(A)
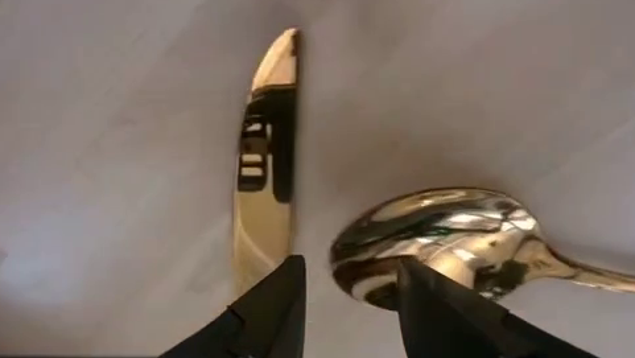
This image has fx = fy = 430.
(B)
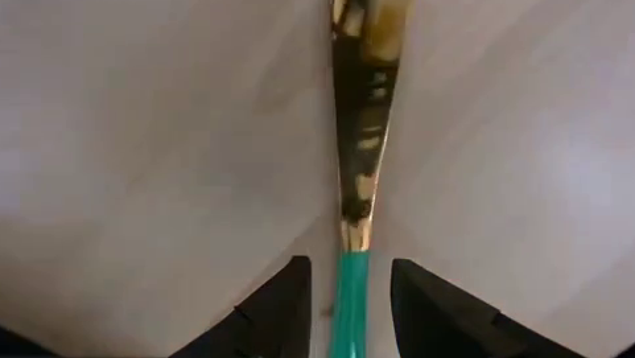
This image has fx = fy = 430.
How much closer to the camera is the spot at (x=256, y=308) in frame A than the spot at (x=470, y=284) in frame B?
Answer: 97 mm
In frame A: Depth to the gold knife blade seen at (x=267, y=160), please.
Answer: about 148 mm
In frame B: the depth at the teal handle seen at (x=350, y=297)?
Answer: about 150 mm
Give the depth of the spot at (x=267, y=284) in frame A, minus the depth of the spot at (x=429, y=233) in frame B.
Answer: -71 mm
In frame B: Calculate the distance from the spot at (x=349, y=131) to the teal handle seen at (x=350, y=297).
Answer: about 61 mm
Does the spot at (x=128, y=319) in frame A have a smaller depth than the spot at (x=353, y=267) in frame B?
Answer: no
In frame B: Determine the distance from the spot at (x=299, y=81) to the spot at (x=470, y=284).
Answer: about 106 mm
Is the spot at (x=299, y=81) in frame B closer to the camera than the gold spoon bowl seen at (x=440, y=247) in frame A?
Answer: yes
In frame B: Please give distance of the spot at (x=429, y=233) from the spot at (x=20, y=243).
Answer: about 137 mm
